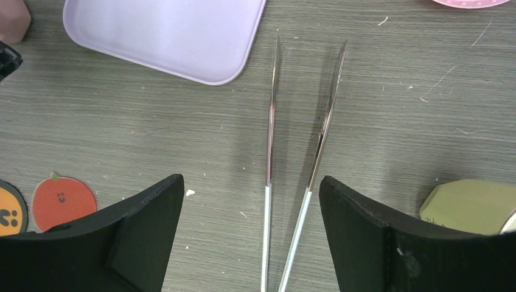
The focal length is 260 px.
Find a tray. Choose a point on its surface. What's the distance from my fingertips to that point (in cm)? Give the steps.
Where the fingertips would meet: pixel (249, 181), depth ≈ 14.9 cm
Tray: pixel (187, 38), depth ≈ 29.0 cm
Forward = object depth − fingertip depth = 29.0 − 14.9 = 14.1 cm
Right of the fingertips ≈ -7.2 cm
Down from the fingertips ≈ -14.1 cm
Total distance = √(forward² + right² + down²) = √(14.1² + (-7.2)² + (-14.1)²) = 21.2 cm
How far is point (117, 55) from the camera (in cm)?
29.2
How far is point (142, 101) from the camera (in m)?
0.302
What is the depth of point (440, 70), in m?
0.259
